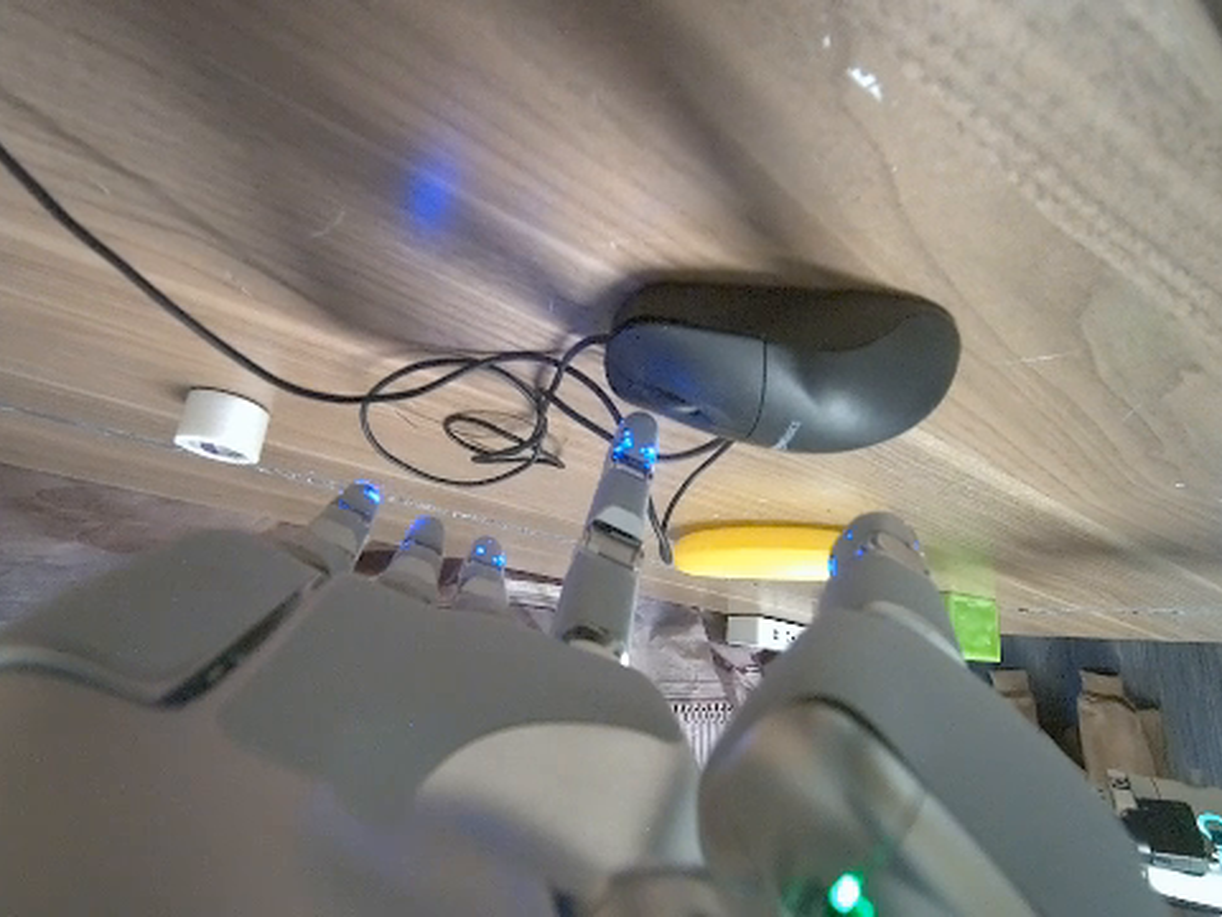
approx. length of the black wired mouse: 10.0 cm
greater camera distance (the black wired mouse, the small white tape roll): the small white tape roll
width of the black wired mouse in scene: 4.5 cm
